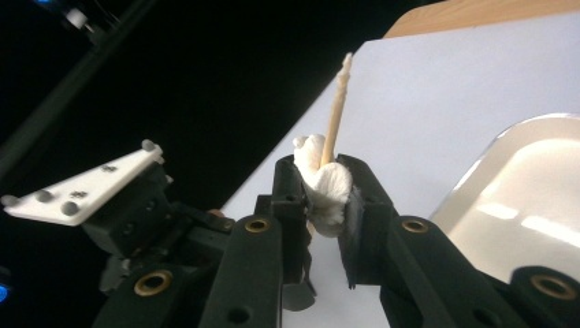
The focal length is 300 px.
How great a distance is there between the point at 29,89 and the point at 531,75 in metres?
1.132

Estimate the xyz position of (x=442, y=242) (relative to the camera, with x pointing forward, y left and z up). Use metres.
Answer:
(0.062, -0.032, -0.017)

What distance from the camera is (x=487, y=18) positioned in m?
0.360

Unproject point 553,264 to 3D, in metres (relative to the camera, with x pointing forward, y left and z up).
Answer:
(0.165, -0.147, -0.056)

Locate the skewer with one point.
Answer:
(337,116)

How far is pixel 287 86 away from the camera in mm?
1101

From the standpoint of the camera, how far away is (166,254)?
0.179m

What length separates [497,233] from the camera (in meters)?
0.194

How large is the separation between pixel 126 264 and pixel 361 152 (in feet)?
0.841

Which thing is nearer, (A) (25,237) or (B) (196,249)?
(B) (196,249)

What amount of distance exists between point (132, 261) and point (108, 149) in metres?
0.907

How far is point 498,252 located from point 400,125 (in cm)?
17.1

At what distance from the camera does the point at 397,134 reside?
1.052ft

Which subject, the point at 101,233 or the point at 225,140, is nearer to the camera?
the point at 101,233

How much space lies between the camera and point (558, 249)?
0.167 m

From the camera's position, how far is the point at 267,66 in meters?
1.051

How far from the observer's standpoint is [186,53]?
0.943 m

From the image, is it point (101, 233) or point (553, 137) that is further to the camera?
point (553, 137)
